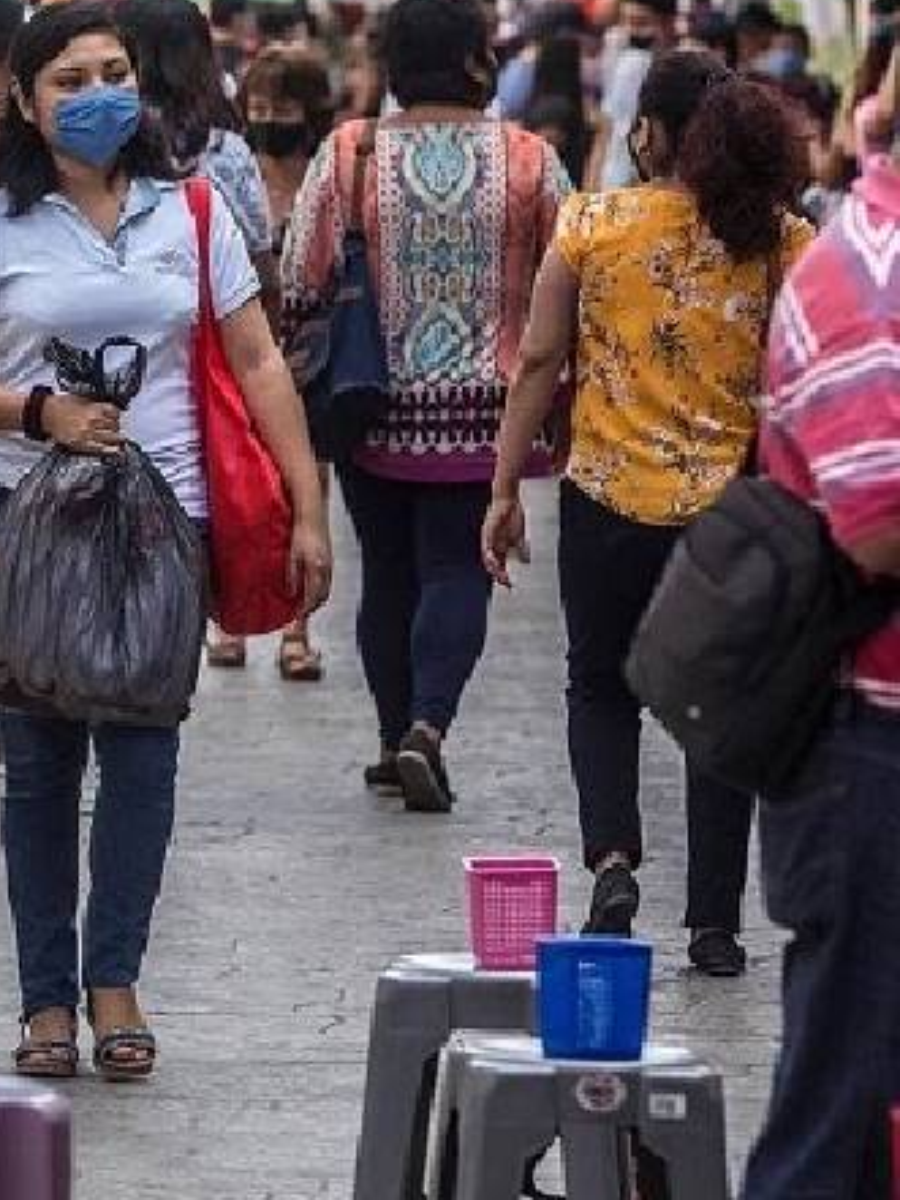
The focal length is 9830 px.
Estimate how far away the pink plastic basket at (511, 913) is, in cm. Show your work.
Edge pixels: (511, 854), (511, 972)
Actual span ≈ 15.9 cm
Apparent span = 972 - 854 = 118 px
Depth = focal length * actual span / apparent span = 9830 * 15.9 / 118 = 1324.6 cm
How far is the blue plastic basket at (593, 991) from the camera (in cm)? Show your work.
Edge pixels: (593, 935), (593, 1062)
Actual span ≈ 15.7 cm
Apparent span = 1062 - 935 = 127 px
Depth = focal length * actual span / apparent span = 9830 * 15.7 / 127 = 1215.2 cm
